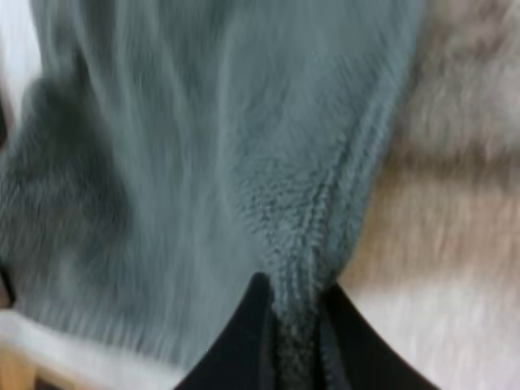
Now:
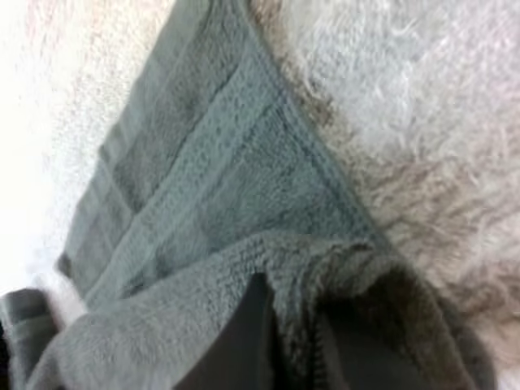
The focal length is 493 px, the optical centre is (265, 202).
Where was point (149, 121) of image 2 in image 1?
out of view
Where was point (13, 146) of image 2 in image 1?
out of view
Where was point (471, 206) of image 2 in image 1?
out of view
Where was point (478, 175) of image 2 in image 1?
out of view
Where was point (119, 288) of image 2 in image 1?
out of view
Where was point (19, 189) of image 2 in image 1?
out of view
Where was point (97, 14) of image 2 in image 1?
out of view
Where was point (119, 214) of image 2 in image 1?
out of view
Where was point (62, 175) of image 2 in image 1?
out of view
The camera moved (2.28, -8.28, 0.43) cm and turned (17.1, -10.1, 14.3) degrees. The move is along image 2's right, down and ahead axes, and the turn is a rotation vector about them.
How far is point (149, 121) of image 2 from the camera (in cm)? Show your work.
Match in image 1: out of view, so can't triangulate
Estimated depth ≈ 24.9 cm
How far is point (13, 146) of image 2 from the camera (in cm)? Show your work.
Match in image 1: out of view, so can't triangulate
Estimated depth ≈ 44.9 cm
